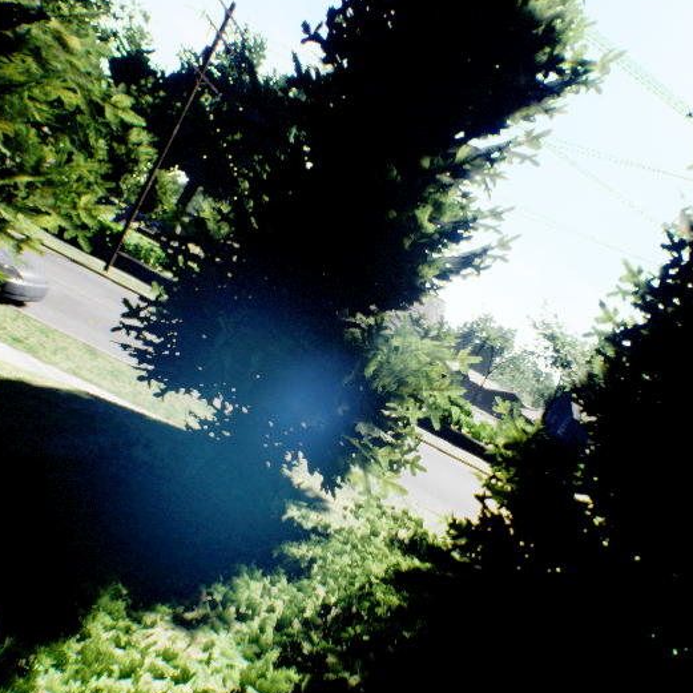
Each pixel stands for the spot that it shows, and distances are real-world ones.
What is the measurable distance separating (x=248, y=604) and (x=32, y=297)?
32.2 feet

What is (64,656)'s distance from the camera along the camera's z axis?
2096 mm

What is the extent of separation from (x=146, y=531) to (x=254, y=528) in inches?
44.5

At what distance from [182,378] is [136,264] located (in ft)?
64.4

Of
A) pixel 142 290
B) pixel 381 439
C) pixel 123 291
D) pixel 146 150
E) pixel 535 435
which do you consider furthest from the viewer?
pixel 146 150

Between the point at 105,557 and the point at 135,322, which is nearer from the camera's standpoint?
the point at 105,557

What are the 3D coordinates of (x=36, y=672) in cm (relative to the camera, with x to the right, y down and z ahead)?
(-149, 158, 203)

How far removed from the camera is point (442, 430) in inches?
929

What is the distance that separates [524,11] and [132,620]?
18.4 ft

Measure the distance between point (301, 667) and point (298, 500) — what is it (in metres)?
2.57

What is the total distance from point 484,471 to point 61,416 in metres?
19.4

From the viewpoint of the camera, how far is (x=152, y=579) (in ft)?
9.64

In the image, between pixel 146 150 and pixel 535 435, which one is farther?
pixel 146 150

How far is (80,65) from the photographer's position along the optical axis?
5287 millimetres

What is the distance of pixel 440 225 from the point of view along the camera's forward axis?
4.64 meters

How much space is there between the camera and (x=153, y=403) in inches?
335

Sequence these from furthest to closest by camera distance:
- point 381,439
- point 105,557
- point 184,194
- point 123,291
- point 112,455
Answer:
point 184,194, point 123,291, point 381,439, point 112,455, point 105,557

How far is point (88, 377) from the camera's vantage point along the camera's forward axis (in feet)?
26.8

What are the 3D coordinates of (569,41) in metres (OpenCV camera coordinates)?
(2.27, -3.05, 4.38)

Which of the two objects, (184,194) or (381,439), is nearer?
(381,439)

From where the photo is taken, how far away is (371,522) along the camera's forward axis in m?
5.44

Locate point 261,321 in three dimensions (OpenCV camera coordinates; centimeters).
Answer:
(-104, -29, 539)

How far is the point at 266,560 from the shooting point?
3.69 m
